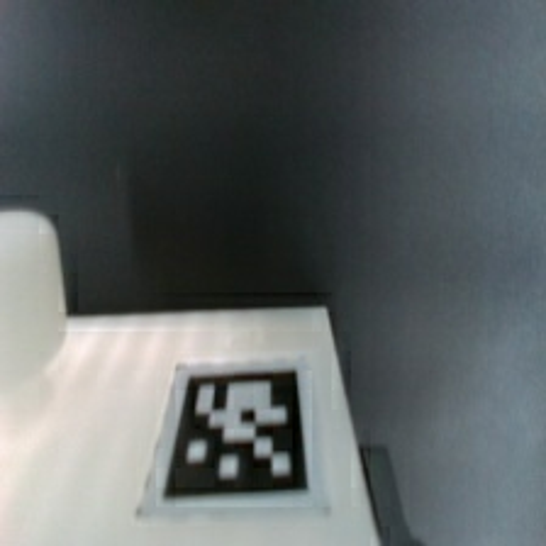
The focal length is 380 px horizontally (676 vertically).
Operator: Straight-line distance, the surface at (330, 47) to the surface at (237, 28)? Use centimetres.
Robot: 1.9 centimeters
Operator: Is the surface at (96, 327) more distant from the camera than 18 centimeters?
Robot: No
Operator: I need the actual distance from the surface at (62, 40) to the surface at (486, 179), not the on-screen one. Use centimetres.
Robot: 8.9 centimeters
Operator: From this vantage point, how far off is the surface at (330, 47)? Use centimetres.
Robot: 7.7 centimeters
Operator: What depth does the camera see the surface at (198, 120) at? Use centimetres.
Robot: 8.0 centimeters
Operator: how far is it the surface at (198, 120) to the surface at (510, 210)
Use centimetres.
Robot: 6.8 centimeters
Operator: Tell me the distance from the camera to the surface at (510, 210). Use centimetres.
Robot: 8.3 centimeters
